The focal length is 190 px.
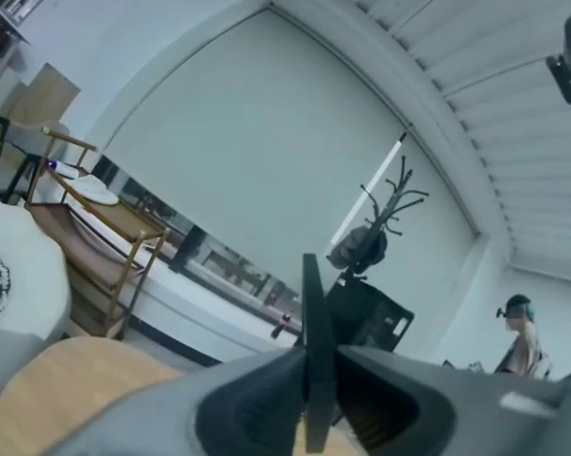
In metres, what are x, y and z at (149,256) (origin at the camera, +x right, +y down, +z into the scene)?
(-0.912, 0.167, 1.181)

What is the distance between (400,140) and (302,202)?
1122mm

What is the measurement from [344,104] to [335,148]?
0.406m

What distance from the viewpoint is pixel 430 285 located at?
1.670 meters

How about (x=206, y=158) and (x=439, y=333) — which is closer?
(x=206, y=158)

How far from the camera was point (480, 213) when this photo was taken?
5.423ft

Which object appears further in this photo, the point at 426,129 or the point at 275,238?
the point at 426,129

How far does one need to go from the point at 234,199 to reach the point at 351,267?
2.767 feet

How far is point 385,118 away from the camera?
58.64 inches

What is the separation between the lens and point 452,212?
1.712 m

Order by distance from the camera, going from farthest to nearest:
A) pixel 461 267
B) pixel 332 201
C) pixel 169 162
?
pixel 461 267, pixel 332 201, pixel 169 162

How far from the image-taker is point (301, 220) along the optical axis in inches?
53.77

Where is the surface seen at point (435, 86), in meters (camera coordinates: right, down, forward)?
(1.278, -1.339, 1.254)

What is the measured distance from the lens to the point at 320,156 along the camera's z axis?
137.9 cm

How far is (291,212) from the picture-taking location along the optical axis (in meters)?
1.348

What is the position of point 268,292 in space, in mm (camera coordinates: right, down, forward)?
(-143, 499, 1462)

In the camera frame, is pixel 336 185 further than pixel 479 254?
No

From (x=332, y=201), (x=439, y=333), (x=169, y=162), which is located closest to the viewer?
(x=169, y=162)

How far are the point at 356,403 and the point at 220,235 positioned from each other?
1279mm

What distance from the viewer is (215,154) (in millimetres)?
1233

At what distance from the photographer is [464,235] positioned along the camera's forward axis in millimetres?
1792

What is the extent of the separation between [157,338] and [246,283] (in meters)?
0.714

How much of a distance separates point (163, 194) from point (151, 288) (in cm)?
58.0
